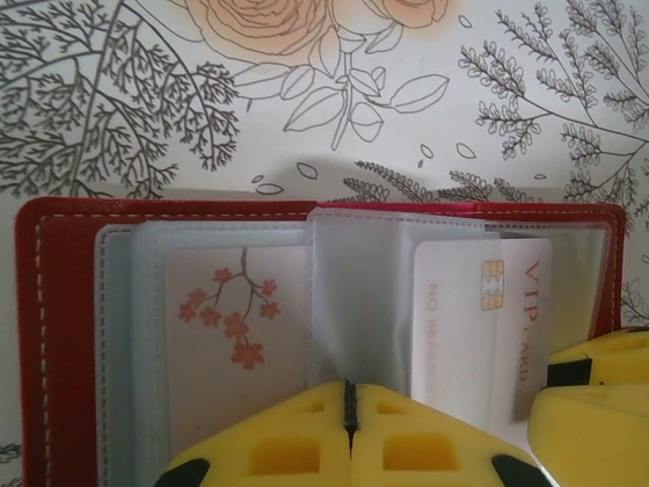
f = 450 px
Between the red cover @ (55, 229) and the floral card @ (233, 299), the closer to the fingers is the floral card.
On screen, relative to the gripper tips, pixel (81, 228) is higher.
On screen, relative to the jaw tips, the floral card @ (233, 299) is higher.
